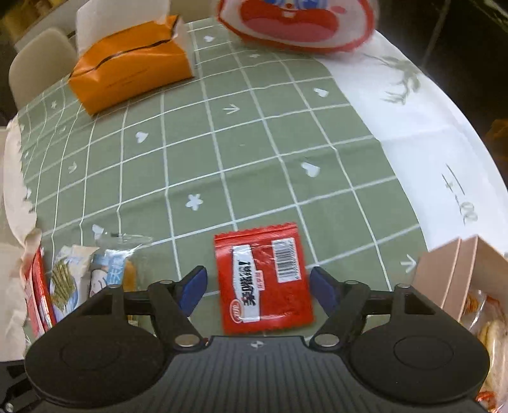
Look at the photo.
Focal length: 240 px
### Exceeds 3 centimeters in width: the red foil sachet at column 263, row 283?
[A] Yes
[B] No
[A]

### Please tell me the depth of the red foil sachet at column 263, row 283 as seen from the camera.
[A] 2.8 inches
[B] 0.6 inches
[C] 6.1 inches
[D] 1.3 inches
[C]

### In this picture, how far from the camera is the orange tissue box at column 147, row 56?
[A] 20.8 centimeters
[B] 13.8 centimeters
[A]

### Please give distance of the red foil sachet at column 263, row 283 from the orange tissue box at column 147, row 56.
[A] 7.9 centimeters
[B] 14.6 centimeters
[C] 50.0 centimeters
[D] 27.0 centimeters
[D]

